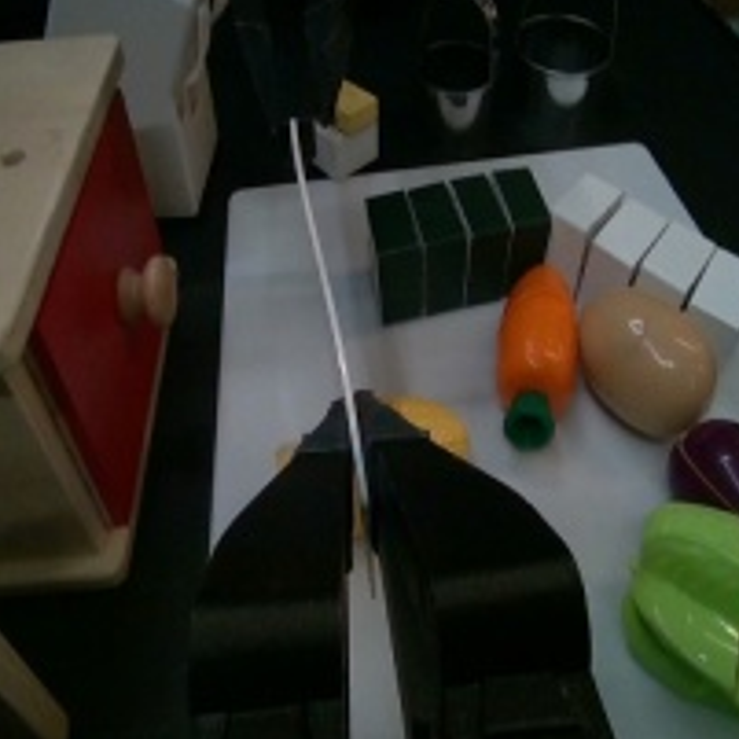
The direct distance between the wooden box at pixel (9, 270) and the white mat at pixel (435, 362) works out to 17.9 centimetres.
Looking through the camera, the wooden box at pixel (9, 270) is about 18.6 centimetres away.
In this image, the surface at (248, 193) is behind the surface at (501, 196) by roughly 9.9 centimetres.
The surface at (659, 167) sits 34.2 centimetres from the camera.
